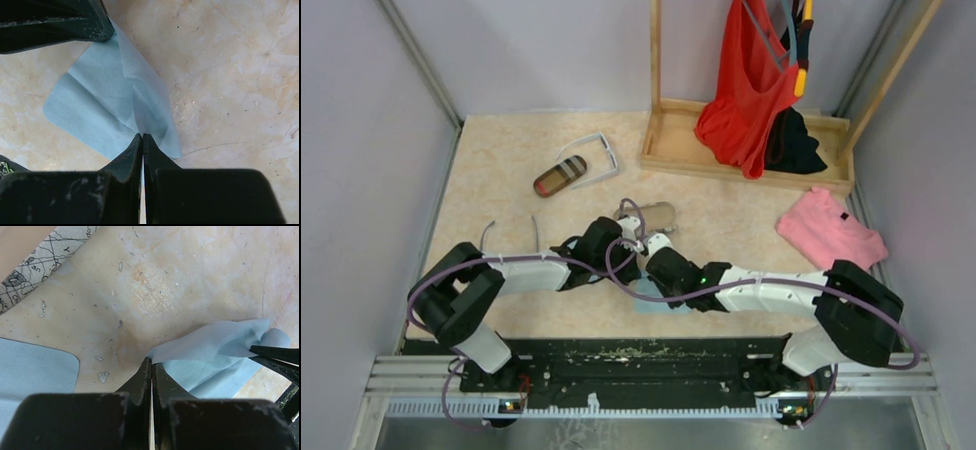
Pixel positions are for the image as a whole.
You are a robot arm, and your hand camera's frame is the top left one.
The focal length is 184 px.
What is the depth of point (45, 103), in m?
0.16
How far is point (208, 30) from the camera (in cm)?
15.1
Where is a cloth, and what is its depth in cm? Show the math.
Position in the image: (102, 102)
Endpoints: (73, 63), (182, 155)
Apparent span = sqrt((182 - 73)^2 + (155 - 63)^2) = 143 px
Actual span ≈ 12.8 cm
Depth = focal length * actual span / apparent span = 184 * 12.8 / 143 = 16.5 cm
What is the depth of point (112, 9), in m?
0.14
